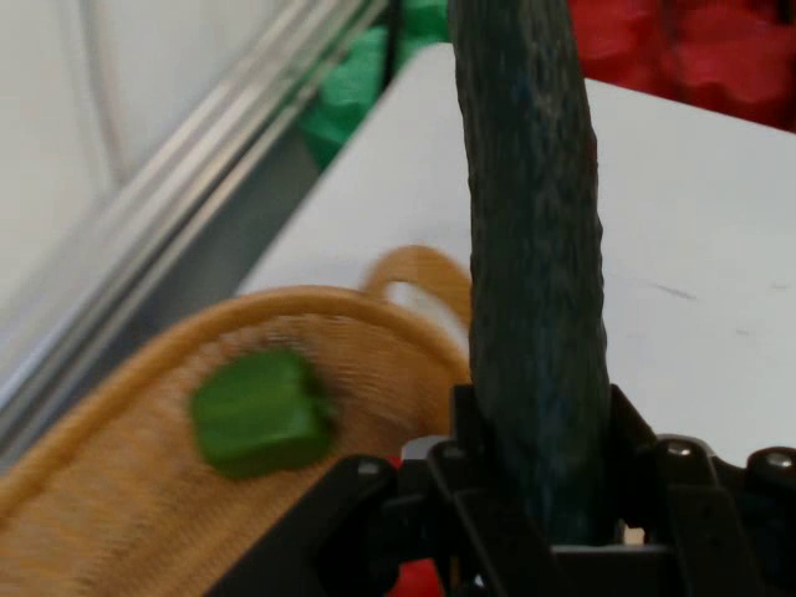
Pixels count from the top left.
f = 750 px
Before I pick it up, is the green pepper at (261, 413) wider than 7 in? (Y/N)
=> N
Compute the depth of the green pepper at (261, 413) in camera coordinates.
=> 442 mm
